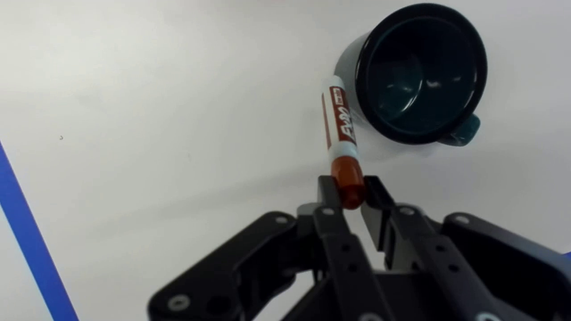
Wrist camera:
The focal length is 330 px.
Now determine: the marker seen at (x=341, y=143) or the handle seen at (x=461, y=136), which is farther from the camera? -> The handle
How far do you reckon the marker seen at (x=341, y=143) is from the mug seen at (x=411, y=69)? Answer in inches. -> 7.2 inches
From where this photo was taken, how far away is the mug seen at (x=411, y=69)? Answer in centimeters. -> 32.3 centimeters
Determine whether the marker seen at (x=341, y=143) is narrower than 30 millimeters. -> Yes
